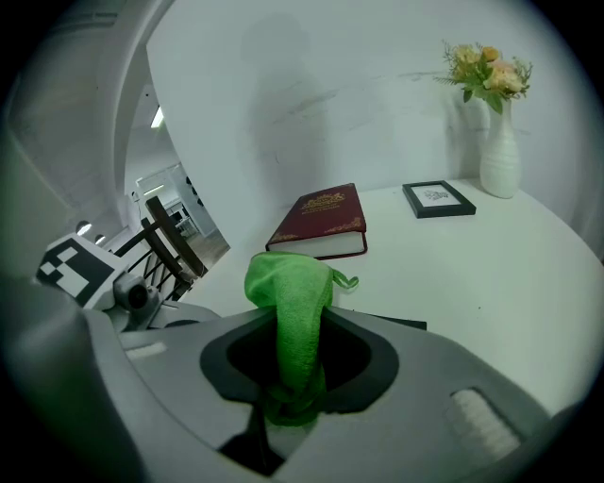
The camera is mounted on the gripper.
Does the maroon book at (x=321, y=218) lie farther from the camera than the spot at (x=214, y=118)?
A: Yes
B: No
B
Depth estimate for the spot at (x=374, y=245), please.
A: 12.7 cm
B: 19.8 cm
B
Which of the spot at (x=211, y=315) and the spot at (x=334, y=139) is at the front, depth-wise?
A: the spot at (x=211, y=315)
B: the spot at (x=334, y=139)
A
Camera distance of the spot at (x=355, y=220)?
A: 18.7 cm
B: 28.1 cm
A
